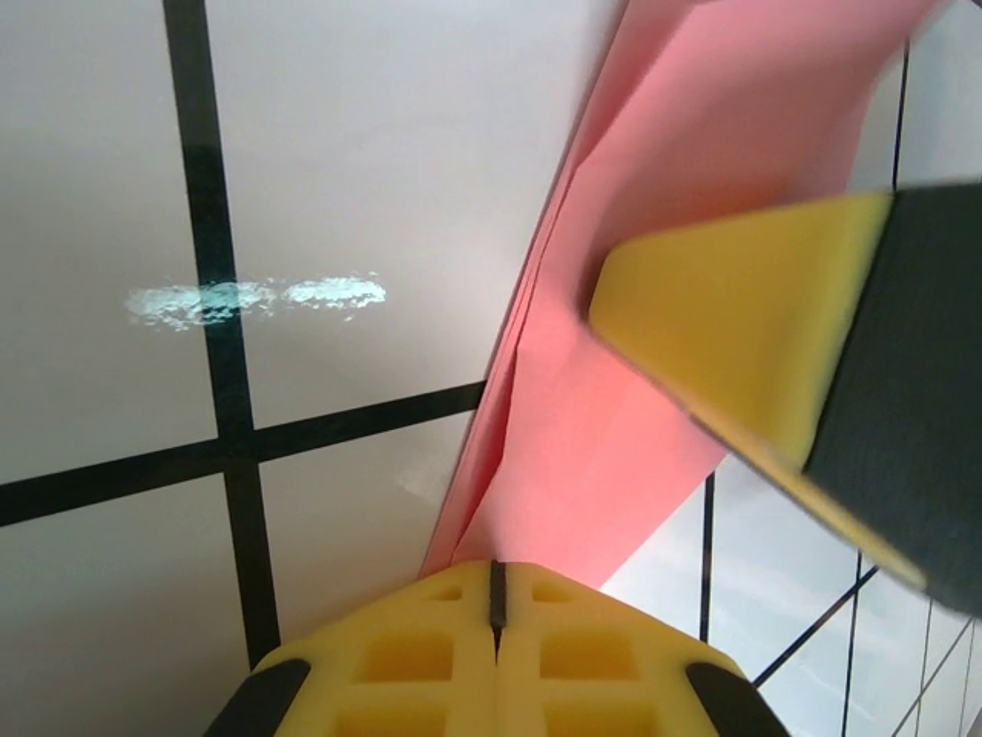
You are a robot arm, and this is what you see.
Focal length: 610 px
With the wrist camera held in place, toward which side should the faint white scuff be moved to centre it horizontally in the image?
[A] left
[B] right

B

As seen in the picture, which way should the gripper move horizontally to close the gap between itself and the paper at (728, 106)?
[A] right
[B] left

A

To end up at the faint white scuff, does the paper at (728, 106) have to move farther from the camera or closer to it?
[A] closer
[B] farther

A

